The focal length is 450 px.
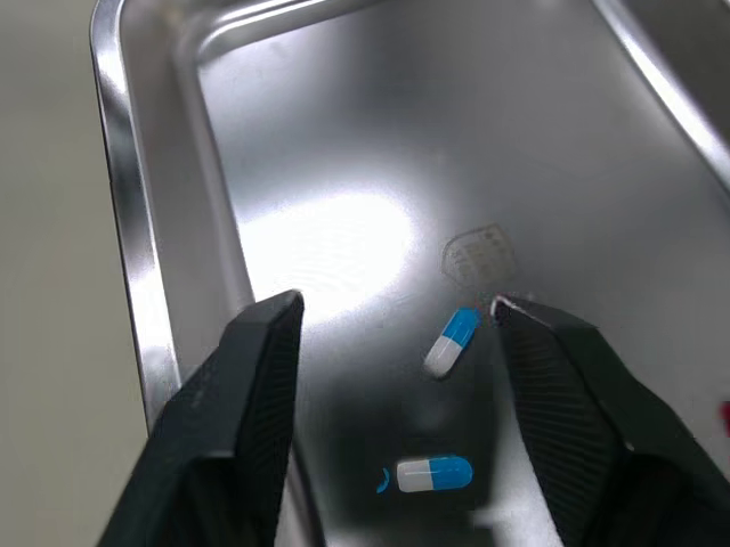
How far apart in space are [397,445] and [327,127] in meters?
0.11

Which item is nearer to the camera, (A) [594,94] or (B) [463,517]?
(B) [463,517]

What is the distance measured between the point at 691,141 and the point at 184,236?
0.565ft

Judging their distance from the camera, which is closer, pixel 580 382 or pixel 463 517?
pixel 580 382

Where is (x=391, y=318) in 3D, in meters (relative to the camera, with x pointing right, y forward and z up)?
(0.008, 0.133, -0.012)

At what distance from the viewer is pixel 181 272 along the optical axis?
127 millimetres

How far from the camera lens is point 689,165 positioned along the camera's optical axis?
0.15 m

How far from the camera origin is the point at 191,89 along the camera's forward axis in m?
0.17

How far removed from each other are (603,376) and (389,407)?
0.07 meters

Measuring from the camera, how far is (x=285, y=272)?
14.1 centimetres

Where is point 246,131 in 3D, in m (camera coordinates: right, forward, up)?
(-0.044, 0.163, 0.054)

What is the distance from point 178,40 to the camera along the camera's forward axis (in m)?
0.17

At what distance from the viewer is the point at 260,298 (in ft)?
0.45

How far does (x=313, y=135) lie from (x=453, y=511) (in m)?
0.13

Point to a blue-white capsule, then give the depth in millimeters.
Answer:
(452, 343), 128 millimeters

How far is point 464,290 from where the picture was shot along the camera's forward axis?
13.6 cm

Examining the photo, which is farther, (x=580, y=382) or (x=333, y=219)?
(x=333, y=219)

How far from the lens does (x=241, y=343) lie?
72 mm
